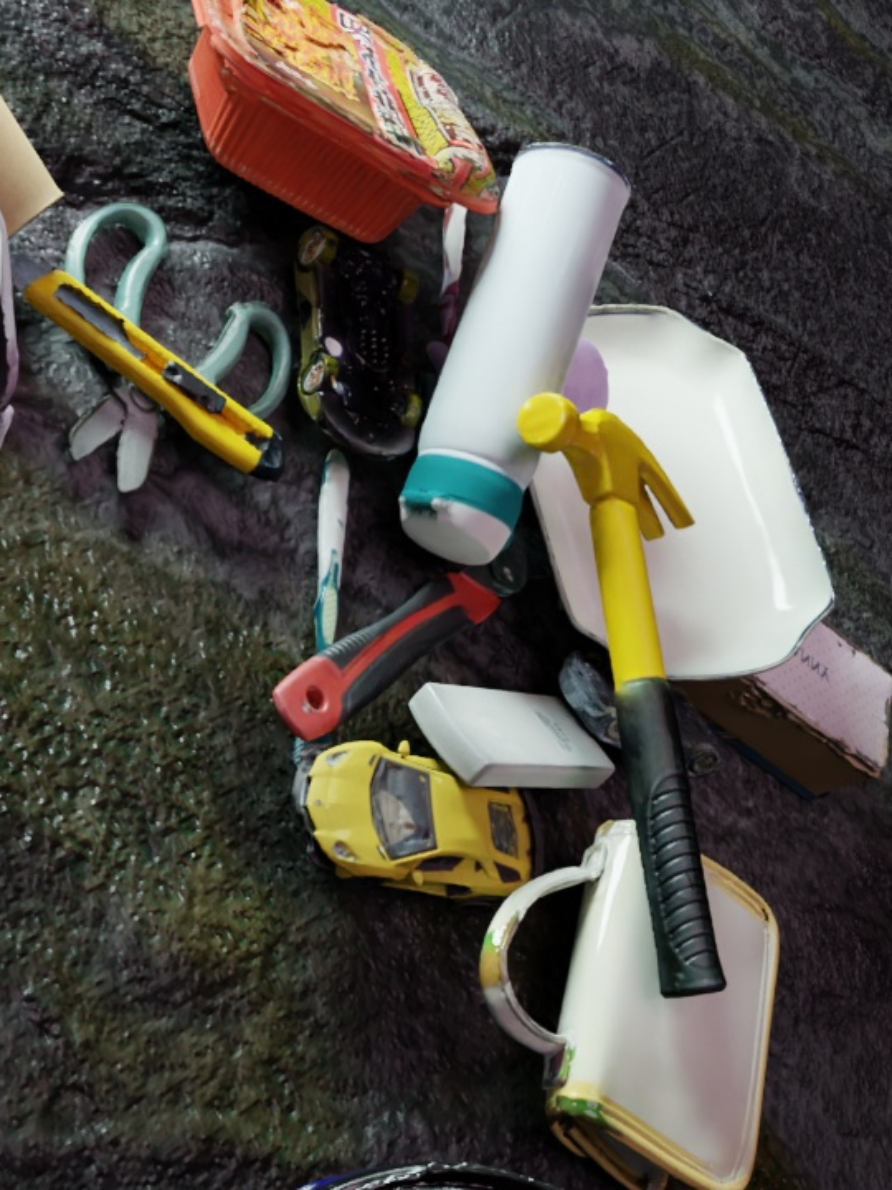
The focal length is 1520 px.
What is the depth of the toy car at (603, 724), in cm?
85.5
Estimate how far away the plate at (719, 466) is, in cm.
89.5
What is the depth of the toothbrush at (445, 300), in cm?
91.3
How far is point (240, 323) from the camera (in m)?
0.754
